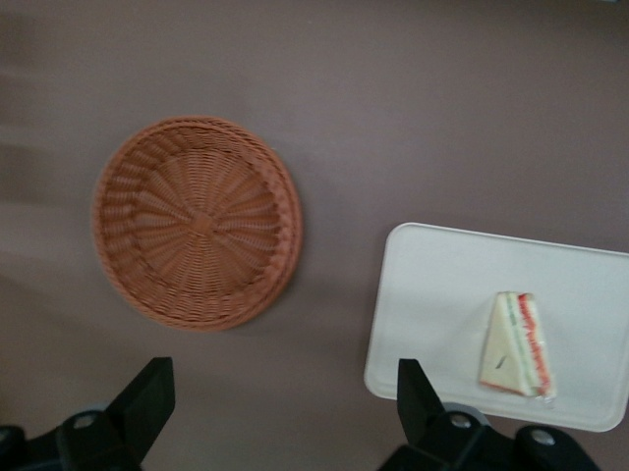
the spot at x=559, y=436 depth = 9.4 cm
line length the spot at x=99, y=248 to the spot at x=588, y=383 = 72.7 cm
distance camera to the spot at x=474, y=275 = 54.9 cm
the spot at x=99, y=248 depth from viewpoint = 52.8 cm
